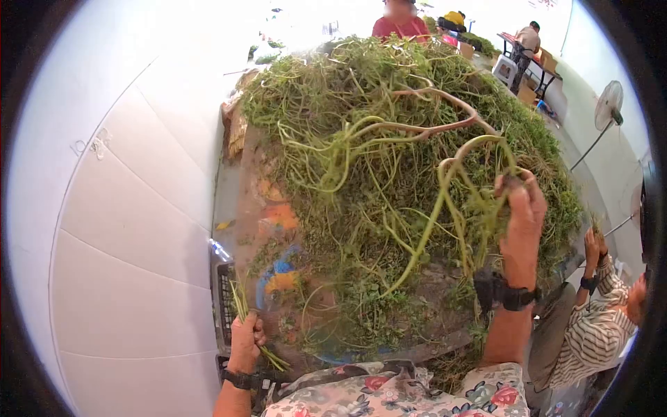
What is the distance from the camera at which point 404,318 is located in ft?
1.308

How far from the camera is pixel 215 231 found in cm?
133.8

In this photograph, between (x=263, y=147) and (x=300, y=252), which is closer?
(x=300, y=252)

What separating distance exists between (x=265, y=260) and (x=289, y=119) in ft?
1.255

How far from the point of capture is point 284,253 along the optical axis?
0.477 metres

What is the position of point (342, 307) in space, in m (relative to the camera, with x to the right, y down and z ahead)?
(0.019, 0.184, 0.396)

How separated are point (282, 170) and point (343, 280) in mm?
337

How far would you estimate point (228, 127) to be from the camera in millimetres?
1748

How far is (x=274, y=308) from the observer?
0.426 metres

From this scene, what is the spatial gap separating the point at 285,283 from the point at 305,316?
0.086 meters

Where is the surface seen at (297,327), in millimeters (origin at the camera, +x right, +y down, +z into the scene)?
(-75, 238, 404)

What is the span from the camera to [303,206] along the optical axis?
51.6 cm

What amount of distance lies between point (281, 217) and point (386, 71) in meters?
0.412

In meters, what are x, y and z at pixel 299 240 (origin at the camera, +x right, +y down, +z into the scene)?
(-0.076, 0.058, 0.488)

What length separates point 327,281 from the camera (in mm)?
438

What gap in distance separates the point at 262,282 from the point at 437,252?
403mm

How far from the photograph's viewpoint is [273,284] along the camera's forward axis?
17.63 inches

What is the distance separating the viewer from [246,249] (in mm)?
491

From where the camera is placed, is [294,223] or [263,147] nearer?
[294,223]

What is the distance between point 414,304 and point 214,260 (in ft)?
4.219
